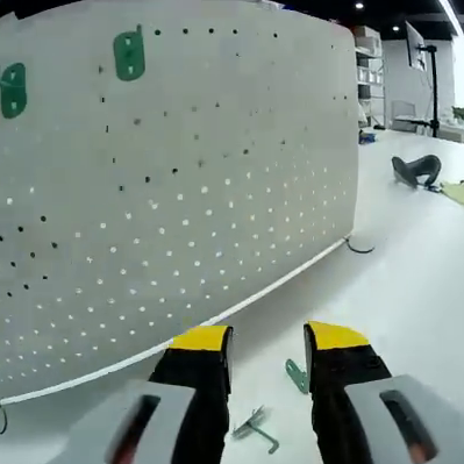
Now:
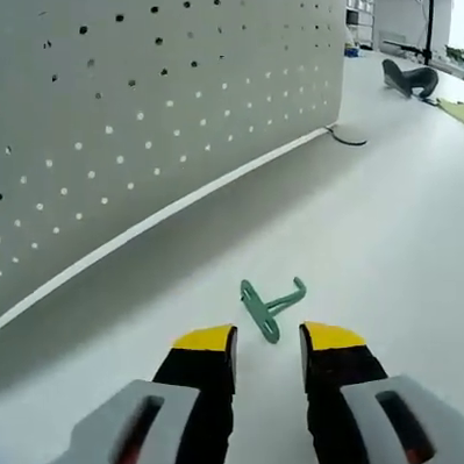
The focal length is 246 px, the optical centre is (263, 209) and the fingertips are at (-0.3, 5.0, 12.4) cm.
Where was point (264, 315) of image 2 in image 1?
[301, 379]
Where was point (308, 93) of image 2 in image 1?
[326, 206]
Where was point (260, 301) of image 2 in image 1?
[299, 371]
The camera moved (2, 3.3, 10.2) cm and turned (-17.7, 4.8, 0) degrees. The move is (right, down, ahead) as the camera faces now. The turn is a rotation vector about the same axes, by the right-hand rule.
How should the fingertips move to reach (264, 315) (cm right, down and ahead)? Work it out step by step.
Same point in image 1: (301, 379)
Lens distortion: too large to triangulate
Estimated depth ~ 14.4 cm
Right of the camera ~ 0.1 cm
Down from the camera ~ 6.6 cm
Offset = (right, down, depth) - fingertips = (0.1, 6.6, 14.4) - (-0.3, 5.0, 12.4) = (0.4, 1.6, 2.0) cm
Would the fingertips close on that exact spot? no
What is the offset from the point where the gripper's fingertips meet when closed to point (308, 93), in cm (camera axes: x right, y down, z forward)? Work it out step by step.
Same point in image 1: (326, 206)
Lens distortion: too large to triangulate
Estimated depth ~ 26.9 cm
Right of the camera ~ 5.4 cm
Down from the camera ~ -14.0 cm
Offset = (right, down, depth) - fingertips = (5.4, -14.0, 26.9) - (-0.3, 5.0, 12.4) = (5.7, -19.0, 14.5) cm
Would the fingertips close on that exact spot? no
